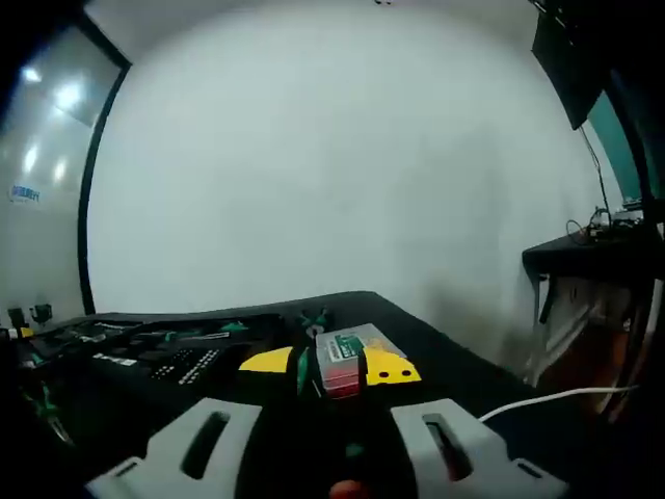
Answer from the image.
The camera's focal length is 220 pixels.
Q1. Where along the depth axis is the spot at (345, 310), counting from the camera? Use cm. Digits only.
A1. 38.2

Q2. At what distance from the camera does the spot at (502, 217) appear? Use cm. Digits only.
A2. 65.1

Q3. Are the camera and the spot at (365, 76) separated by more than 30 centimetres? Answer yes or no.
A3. Yes.

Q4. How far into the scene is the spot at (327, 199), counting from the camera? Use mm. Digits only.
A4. 616

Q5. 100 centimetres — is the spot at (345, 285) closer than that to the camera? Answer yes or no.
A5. Yes.

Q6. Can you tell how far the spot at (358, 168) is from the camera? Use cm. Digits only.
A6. 62.0

